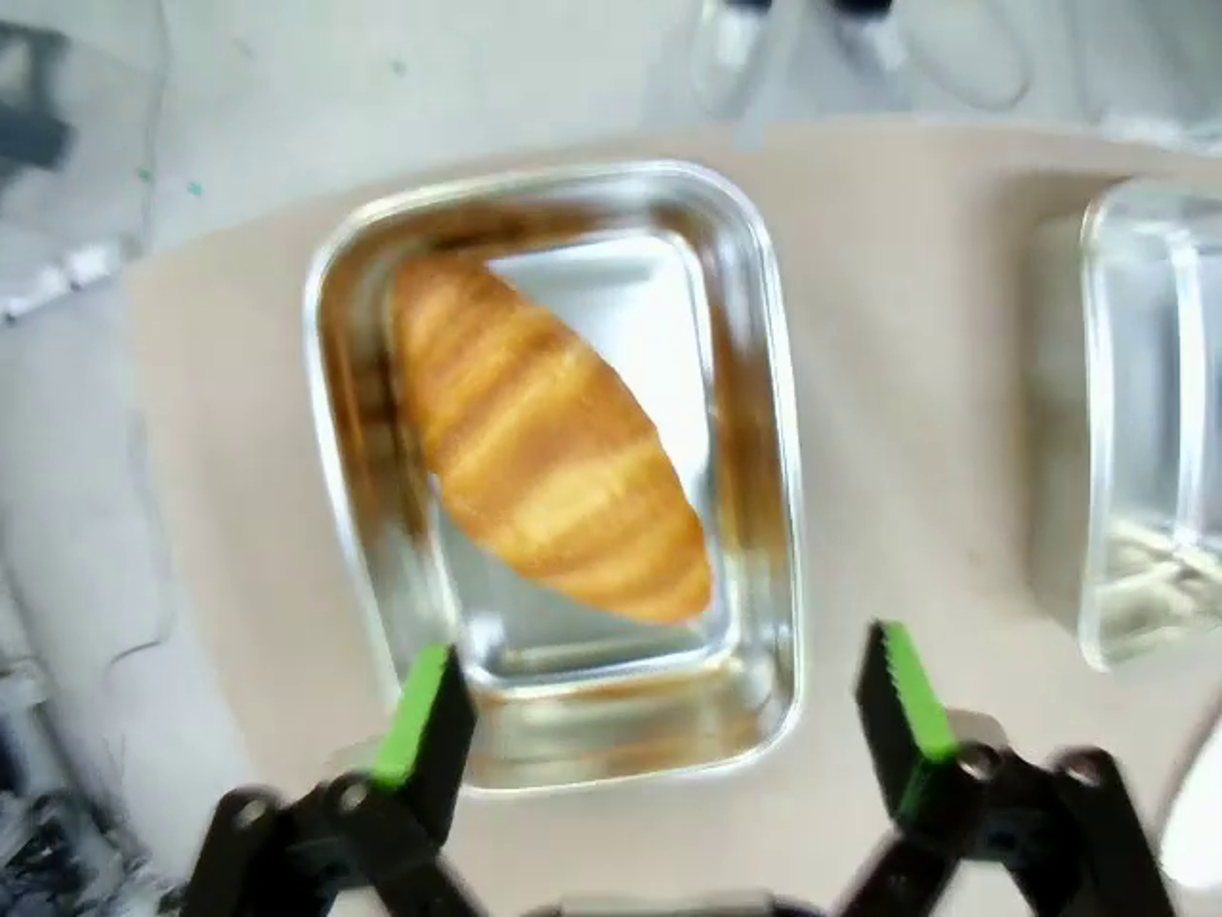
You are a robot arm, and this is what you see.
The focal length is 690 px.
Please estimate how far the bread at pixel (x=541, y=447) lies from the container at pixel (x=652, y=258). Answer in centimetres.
7.6 cm
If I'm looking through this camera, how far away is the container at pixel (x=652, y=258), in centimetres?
22.2 cm
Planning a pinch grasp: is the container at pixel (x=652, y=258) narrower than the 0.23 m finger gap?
yes
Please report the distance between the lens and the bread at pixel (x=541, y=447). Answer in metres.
0.196 m
